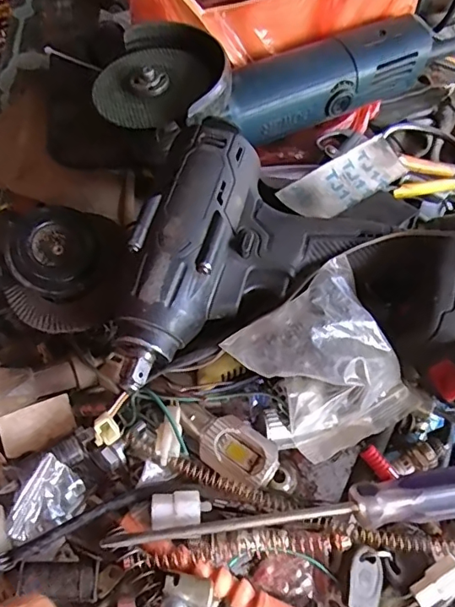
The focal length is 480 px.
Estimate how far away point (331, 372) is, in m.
0.263
